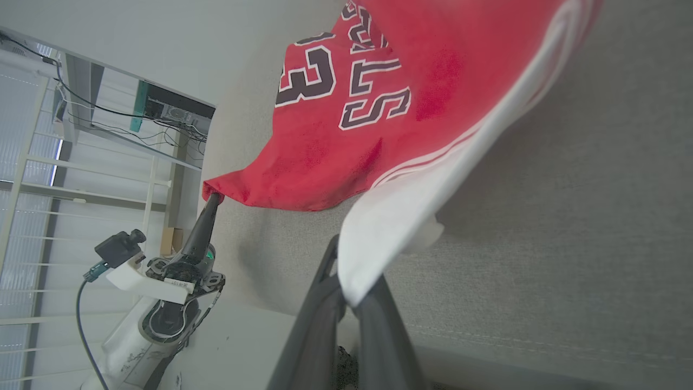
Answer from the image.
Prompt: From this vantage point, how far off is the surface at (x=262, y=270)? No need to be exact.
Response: approx. 37 cm

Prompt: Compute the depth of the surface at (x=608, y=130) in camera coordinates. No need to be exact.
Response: approx. 12 cm

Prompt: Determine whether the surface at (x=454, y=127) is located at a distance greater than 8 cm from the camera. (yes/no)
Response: yes

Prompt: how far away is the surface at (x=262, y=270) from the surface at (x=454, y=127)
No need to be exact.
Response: approx. 30 cm

